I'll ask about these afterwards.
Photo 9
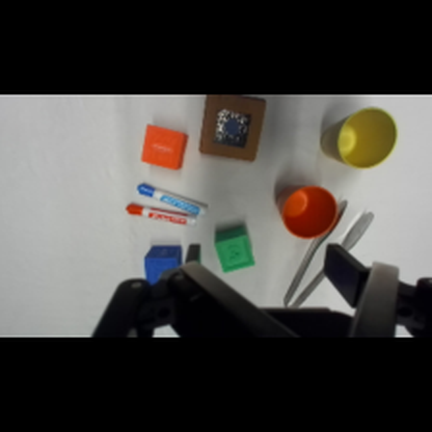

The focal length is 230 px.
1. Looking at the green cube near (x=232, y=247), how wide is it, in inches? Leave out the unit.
2.3
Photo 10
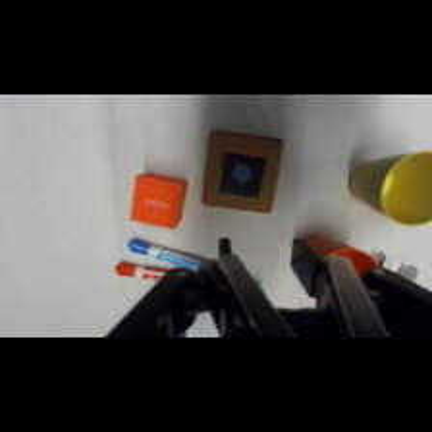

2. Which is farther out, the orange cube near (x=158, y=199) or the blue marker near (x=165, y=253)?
blue marker
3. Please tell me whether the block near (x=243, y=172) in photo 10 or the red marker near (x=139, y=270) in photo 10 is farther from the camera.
red marker
